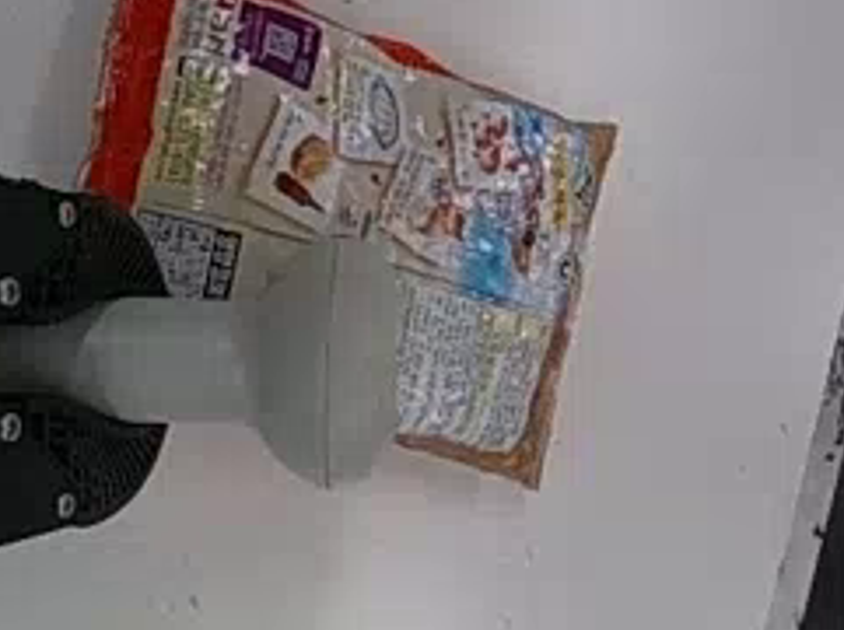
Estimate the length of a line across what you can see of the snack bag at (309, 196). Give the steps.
Physical span ≈ 20.6 cm
Opposite edges: (99, 103), (572, 314)
Span in the image = √((572 - 99)² + (314 - 103)²) = 518 px
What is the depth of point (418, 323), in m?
0.291
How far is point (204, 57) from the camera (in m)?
0.251
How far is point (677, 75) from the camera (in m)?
0.412
